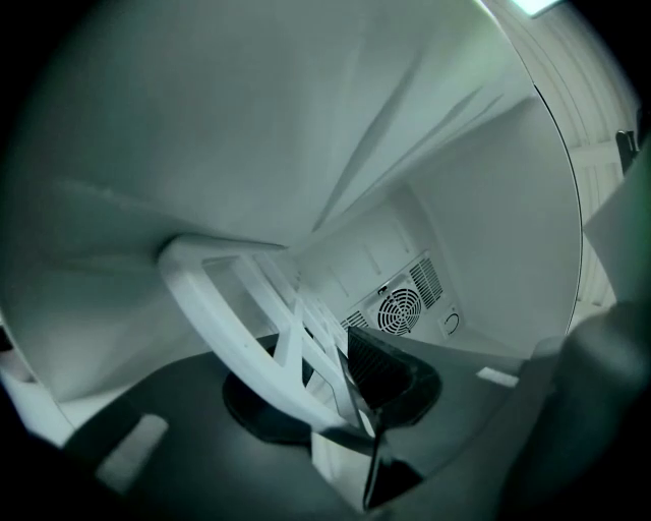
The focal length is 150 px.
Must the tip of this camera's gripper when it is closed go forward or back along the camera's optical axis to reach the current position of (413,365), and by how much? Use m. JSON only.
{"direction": "back", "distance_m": 0.071}

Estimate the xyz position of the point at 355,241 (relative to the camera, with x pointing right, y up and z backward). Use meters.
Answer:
(0.040, 0.020, -0.215)

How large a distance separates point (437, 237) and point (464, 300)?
0.483 feet

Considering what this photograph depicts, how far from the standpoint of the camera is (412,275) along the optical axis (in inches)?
9.09

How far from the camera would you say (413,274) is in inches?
9.10

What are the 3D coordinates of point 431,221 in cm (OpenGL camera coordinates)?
(17.6, 5.8, -22.7)

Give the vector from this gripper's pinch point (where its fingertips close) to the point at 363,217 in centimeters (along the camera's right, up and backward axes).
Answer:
(4.4, 10.9, -10.4)

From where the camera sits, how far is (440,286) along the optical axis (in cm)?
24.2

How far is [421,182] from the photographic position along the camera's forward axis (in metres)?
0.210

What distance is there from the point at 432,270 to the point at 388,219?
4.88 inches

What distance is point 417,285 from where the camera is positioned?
23.4 cm

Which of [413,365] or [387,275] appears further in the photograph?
[387,275]

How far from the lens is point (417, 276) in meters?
0.233

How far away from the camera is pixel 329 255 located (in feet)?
0.696

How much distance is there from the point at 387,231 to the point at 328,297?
0.432 ft

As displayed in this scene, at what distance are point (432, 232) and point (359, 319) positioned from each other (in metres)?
0.190

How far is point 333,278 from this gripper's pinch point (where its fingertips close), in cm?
10.7

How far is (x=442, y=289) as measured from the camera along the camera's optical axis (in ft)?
0.798

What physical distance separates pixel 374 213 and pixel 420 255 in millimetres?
107

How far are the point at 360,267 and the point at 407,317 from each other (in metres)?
0.122

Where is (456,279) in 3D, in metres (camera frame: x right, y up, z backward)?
(0.243, -0.045, -0.239)

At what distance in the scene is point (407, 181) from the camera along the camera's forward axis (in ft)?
0.716

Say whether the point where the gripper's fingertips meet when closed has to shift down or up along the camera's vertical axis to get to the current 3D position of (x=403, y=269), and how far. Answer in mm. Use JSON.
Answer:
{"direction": "up", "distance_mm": 32}
